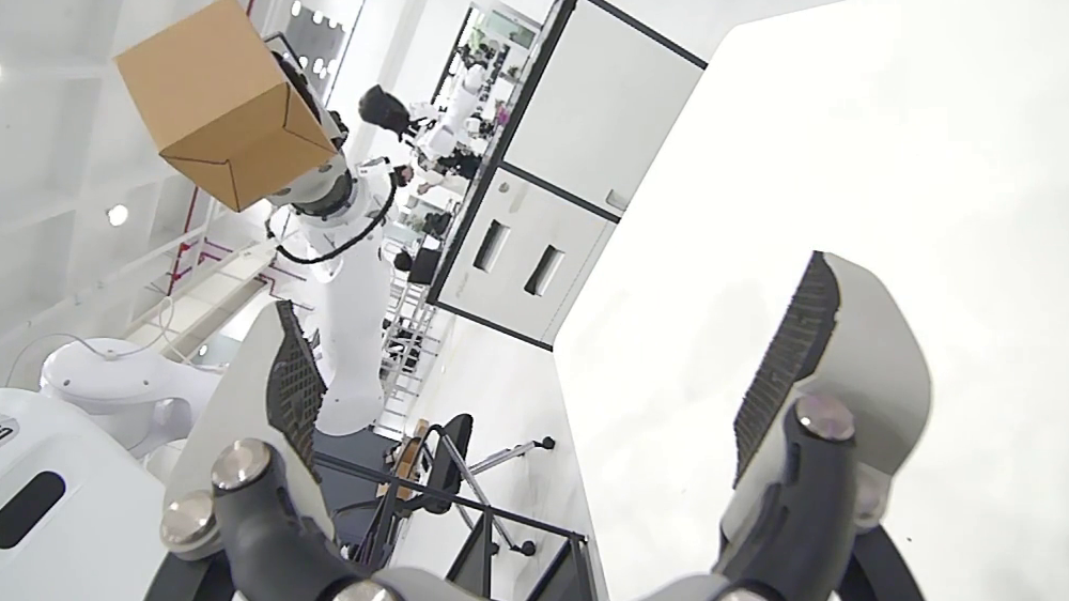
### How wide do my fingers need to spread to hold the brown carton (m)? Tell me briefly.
Close to 0.079 meters.

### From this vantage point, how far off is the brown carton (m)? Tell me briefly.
That's 0.277 meters.

